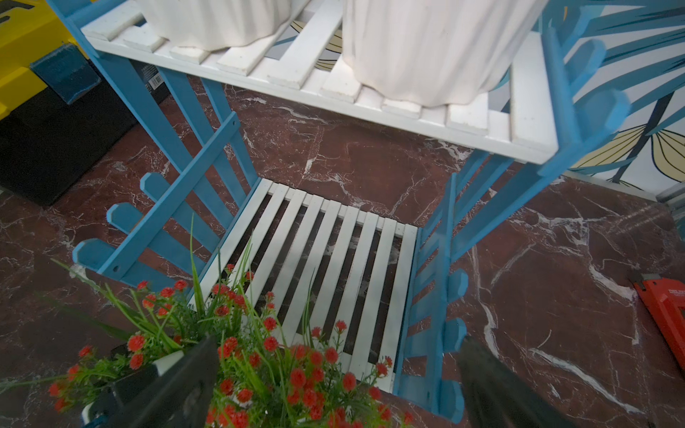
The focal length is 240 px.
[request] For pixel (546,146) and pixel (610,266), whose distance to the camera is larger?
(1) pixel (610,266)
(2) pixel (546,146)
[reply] 1
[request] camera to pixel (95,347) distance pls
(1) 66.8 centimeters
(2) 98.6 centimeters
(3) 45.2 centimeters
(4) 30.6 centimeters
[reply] 4
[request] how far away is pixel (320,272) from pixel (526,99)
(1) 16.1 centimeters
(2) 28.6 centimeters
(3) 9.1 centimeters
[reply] 2
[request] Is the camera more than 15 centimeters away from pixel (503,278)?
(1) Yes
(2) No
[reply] 1
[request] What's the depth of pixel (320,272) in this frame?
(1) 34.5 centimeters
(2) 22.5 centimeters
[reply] 1
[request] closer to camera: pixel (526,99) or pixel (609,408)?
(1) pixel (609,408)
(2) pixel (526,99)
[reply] 2
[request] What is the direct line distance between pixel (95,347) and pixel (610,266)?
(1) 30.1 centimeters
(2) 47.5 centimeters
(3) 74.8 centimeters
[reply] 3
